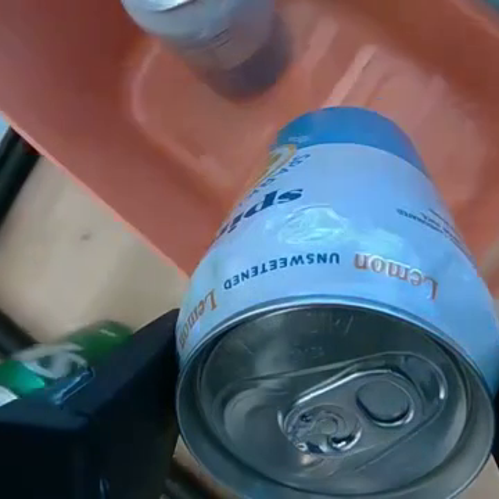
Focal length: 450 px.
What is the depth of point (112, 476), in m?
0.067
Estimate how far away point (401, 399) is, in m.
0.081
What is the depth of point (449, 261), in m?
0.083
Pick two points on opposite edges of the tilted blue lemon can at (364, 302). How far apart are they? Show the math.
Actual size ≈ 5.9 cm
Opposite edges: (183, 302), (494, 302)
Size in pixels = 494 - 183 = 311 px
